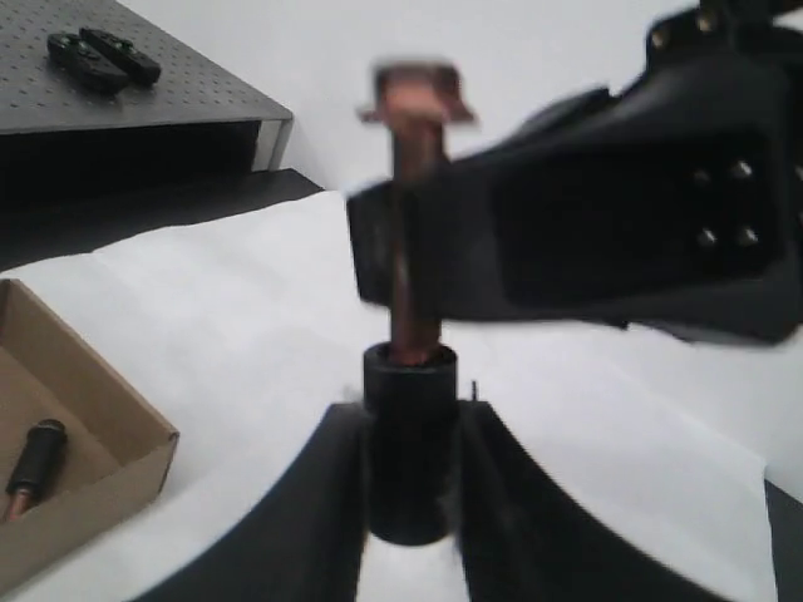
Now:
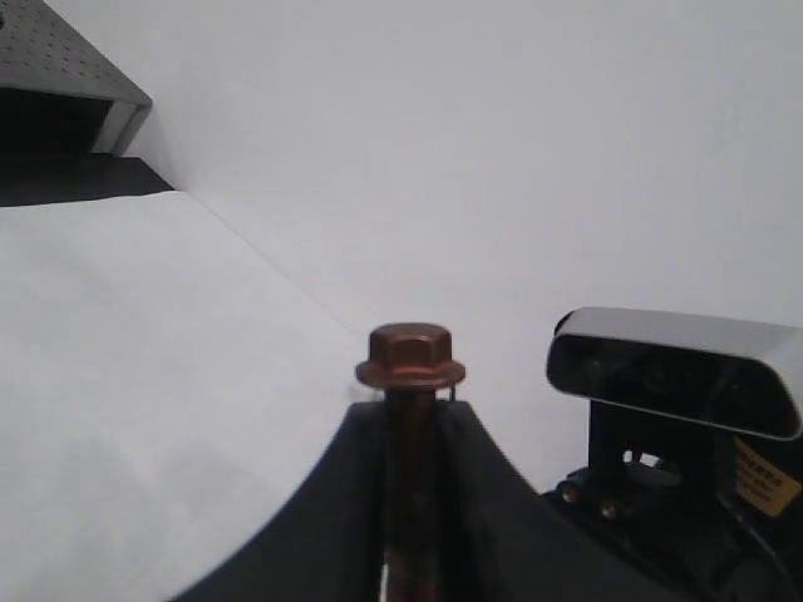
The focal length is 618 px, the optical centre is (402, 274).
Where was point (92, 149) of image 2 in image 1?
[252, 169]
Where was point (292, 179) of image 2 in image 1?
hidden
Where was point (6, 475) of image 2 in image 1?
[218, 442]
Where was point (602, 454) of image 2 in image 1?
moved
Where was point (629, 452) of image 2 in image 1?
moved
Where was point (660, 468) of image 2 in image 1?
moved
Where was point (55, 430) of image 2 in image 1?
[253, 403]
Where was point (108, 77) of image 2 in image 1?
[253, 100]
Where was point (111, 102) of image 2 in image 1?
[259, 121]
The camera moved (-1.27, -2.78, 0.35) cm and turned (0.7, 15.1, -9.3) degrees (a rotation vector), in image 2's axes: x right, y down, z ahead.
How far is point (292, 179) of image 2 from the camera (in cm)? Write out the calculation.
In image 1: hidden, so can't triangulate
Depth ≈ 68.4 cm
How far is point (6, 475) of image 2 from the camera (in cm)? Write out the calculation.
In image 1: (218, 442)
Lens distortion: small
Corrected for the turn = (218, 442) rotated by (-0.7, -15.1, 9.3) degrees = (-10, 422)
Parallax in y = 422 - 475 = -53 px
Pixels from centre = 422 - 274 = 148 px
Depth = (focal length · move down - pixels from centre · move ahead) / parallax = (618 · (-2.78) - 148 · 0.35) / (-53) = (-1718.04 - 51.8) / (-53) = -1769.84 / (-53) = 33.4 cm
